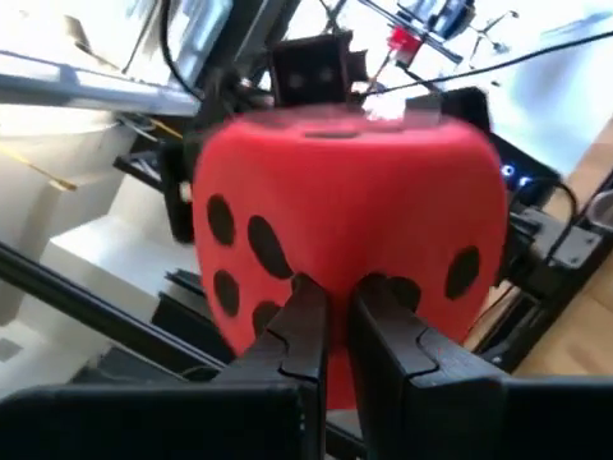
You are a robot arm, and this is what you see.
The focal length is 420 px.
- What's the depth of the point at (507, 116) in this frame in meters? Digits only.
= 3.3
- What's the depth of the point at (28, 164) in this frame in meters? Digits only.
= 3.3
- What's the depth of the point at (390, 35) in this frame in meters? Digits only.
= 3.9
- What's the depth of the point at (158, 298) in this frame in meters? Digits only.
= 4.0
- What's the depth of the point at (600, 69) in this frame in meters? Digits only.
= 2.4
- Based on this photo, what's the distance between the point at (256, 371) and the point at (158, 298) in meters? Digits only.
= 4.2
